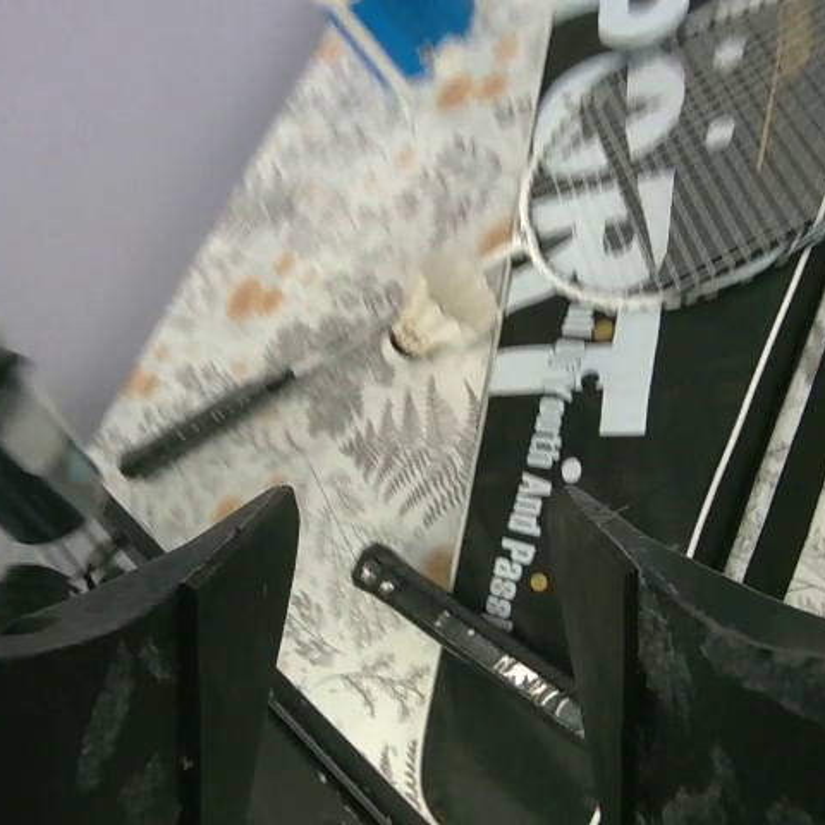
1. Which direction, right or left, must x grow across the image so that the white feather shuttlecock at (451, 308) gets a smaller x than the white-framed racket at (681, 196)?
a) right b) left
a
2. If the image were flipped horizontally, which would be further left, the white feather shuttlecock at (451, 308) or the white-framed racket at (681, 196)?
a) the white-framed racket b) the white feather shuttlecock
a
